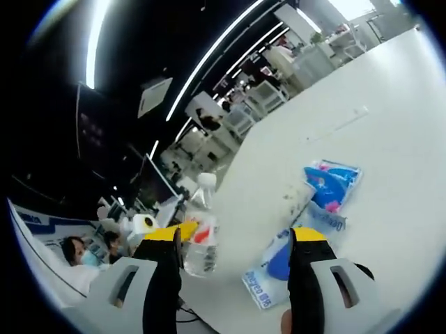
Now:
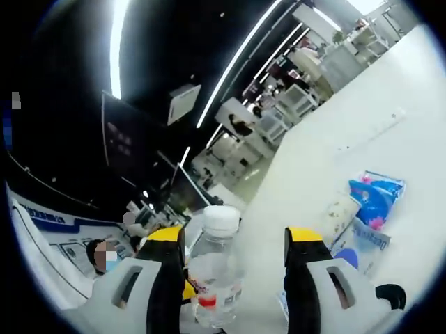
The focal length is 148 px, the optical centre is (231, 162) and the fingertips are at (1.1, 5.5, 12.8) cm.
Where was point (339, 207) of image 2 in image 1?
[293, 190]
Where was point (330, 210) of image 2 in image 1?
[285, 193]
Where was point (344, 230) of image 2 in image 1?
[300, 212]
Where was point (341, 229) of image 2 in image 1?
[296, 211]
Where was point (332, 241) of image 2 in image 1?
[290, 223]
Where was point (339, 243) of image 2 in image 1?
[297, 224]
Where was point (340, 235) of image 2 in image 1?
[297, 217]
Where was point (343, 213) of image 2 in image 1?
[297, 196]
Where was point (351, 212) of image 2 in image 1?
[306, 196]
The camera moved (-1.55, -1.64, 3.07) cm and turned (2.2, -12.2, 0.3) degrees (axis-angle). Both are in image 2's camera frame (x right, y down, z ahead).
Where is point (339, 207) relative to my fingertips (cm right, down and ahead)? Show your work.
In image 1: (293, 190)
Lens distortion: too large to triangulate
Estimated depth ≈ 19.9 cm
Right of the camera ≈ 19.0 cm
Down from the camera ≈ 8.0 cm
Offset = (right, down, depth) − fingertips = (19.0, 8.0, 19.9) − (1.1, 5.5, 12.8) = (17.9, 2.5, 7.1) cm
Would closing now pinch that exact spot? no
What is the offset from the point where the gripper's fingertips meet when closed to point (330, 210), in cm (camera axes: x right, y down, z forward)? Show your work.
In image 1: (285, 193)
Lens distortion: too large to triangulate
Estimated depth ≈ 21.6 cm
Right of the camera ≈ 18.2 cm
Down from the camera ≈ 8.9 cm
Offset = (right, down, depth) − fingertips = (18.2, 8.9, 21.6) − (1.1, 5.5, 12.8) = (17.1, 3.4, 8.8) cm
Would closing now pinch that exact spot? no
